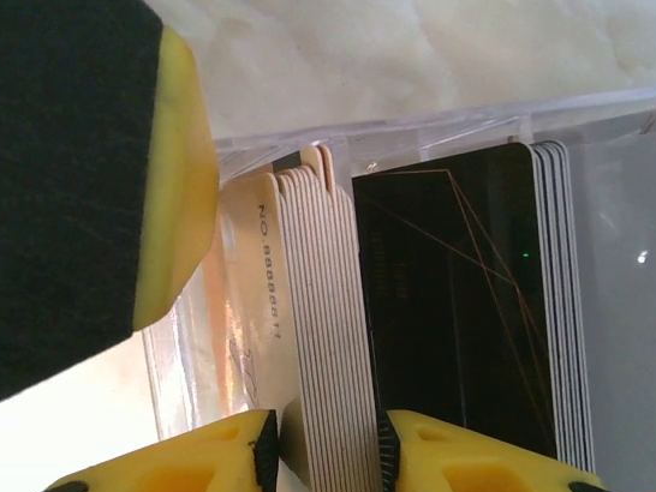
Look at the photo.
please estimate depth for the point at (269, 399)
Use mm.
92 mm
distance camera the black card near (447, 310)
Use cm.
8.7 cm
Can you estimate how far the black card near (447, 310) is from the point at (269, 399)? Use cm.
3.8 cm
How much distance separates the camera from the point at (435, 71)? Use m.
0.141 m
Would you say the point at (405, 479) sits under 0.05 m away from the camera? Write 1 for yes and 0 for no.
0
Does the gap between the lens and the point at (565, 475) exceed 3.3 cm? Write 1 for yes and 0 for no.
1
